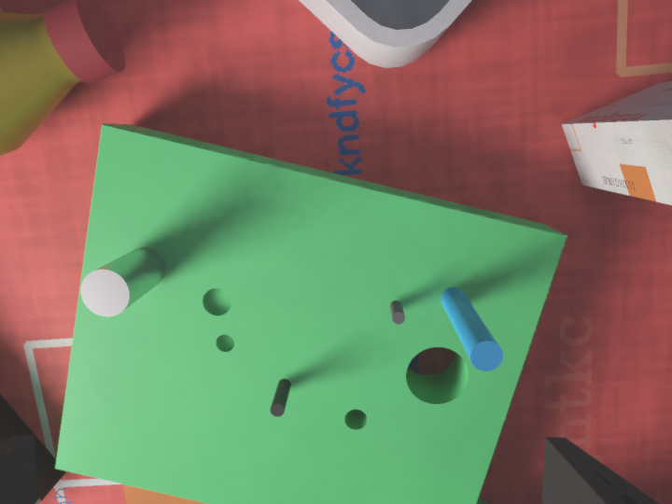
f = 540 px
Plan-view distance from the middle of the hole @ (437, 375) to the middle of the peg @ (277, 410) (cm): 6
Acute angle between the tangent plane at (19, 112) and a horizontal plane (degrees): 64
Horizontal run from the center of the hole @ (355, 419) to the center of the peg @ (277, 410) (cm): 3
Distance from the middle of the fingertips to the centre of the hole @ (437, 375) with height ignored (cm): 6
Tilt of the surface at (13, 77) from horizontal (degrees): 35
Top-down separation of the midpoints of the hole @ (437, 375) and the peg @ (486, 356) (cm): 3
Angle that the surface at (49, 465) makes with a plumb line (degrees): 0
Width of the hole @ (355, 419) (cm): 1
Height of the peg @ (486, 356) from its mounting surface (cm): 6
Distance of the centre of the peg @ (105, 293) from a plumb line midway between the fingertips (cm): 7
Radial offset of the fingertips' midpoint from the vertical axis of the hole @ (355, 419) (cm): 5
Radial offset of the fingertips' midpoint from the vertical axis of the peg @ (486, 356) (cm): 5
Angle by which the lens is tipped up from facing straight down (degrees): 13
